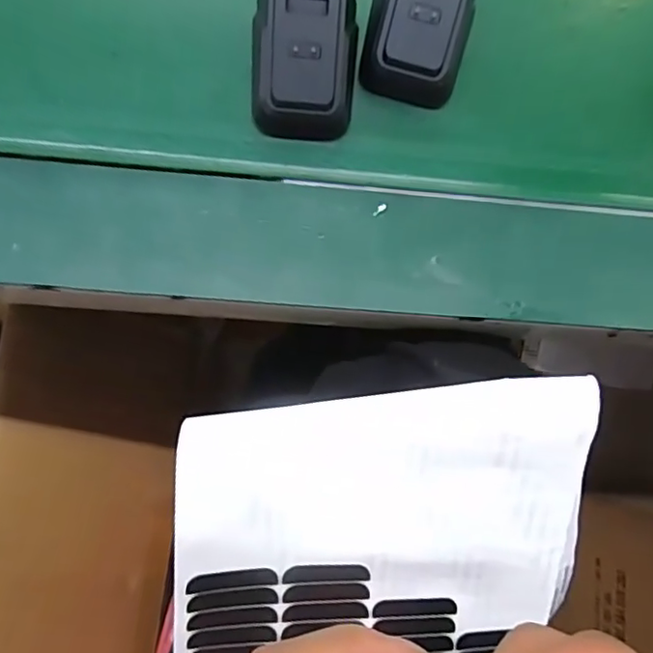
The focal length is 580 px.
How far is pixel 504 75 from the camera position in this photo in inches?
10.64

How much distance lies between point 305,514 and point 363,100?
7.09 inches

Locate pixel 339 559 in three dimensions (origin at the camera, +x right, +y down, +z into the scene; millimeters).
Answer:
(6, 99, 243)

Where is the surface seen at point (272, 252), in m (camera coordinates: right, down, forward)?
(-0.022, -0.030, 0.236)

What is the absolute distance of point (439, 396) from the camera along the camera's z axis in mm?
237

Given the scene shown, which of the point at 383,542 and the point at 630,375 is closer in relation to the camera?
the point at 383,542

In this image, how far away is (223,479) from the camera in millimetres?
227

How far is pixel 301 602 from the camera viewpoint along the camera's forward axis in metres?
0.24

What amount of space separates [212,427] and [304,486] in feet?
0.14

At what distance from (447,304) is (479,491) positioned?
80mm

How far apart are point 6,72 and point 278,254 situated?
205.0 centimetres

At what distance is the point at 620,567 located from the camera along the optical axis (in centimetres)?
72.7

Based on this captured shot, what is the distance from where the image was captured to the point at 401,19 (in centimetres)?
24.0

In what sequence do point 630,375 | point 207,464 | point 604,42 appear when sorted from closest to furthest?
point 207,464 → point 604,42 → point 630,375

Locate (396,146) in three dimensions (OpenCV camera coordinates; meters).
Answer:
(0.031, -0.080, 0.261)

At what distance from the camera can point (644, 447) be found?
3.189 ft

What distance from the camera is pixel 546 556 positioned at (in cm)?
25.1

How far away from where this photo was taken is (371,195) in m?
0.25

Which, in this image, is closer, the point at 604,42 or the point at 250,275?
the point at 250,275

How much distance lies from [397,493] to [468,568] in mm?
51

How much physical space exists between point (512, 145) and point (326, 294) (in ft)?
0.36

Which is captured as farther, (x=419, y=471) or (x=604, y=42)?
(x=604, y=42)

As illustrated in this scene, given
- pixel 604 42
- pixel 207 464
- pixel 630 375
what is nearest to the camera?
pixel 207 464
